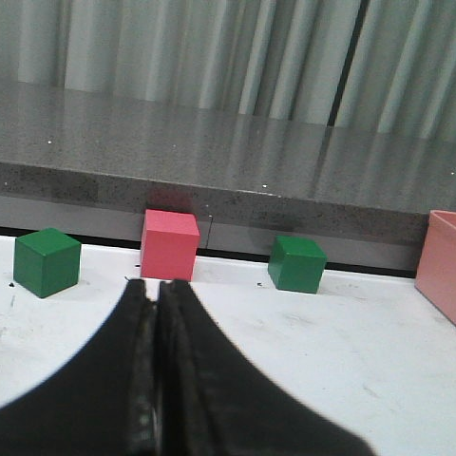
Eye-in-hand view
Operator: Is the green cube at pixel 47,256 small enough across to fit a 10 centimetres opening? True or false?
Robot: true
Operator: Which of these is closer to the viewer: the green cube at pixel 47,256 or the pink bin?
Robot: the green cube
Operator: Calculate the distance from the pink bin at pixel 442,268 to the green cube at pixel 47,256. No need to be exact.
Robot: 45 centimetres
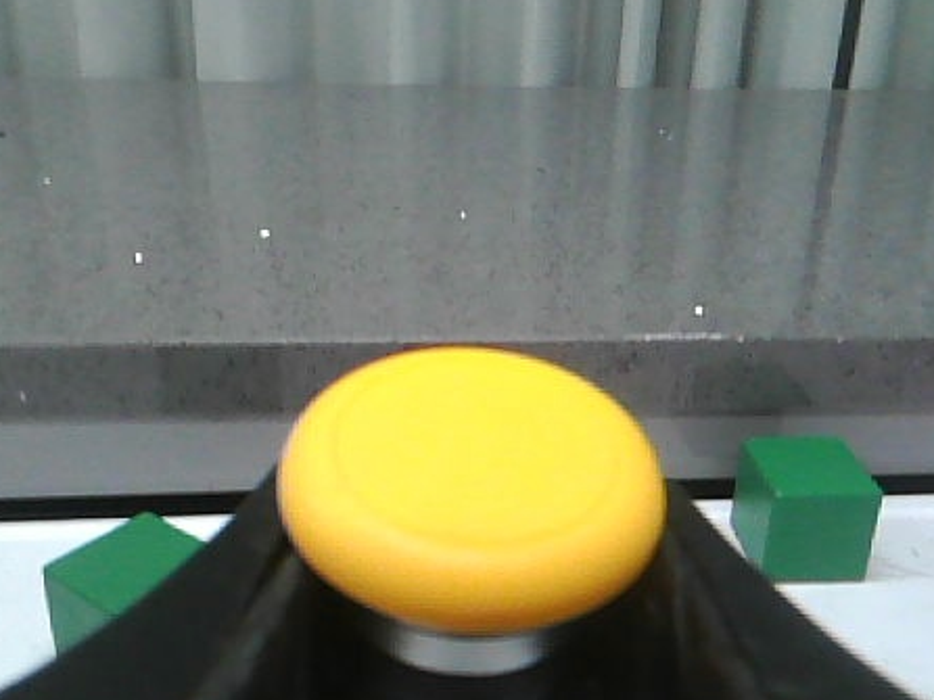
Operator: Is the button small enough across to fit a 1.8 centimetres opening? True or false?
Robot: false
Operator: Which of these is closer to the viewer: the green cube at pixel 805,498 or the button?
Robot: the button
Operator: Calculate the distance from the button at pixel 471,492 to the green cube at pixel 805,498. No need to be exact.
Robot: 38 centimetres
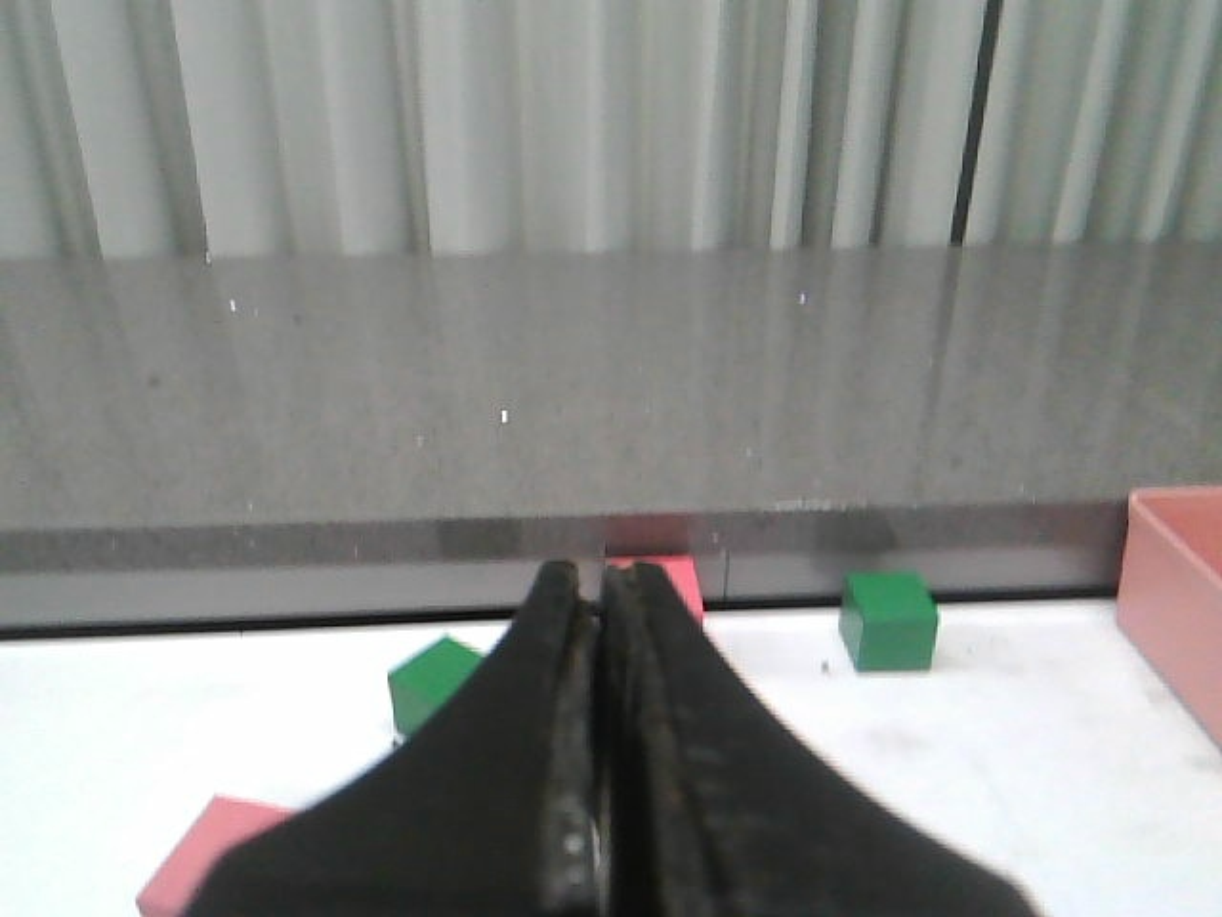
Operator: Calculate the distance from the pink bin at pixel 1169,602 to the green cube at pixel 888,612. No need to be exact.
Robot: 17 centimetres
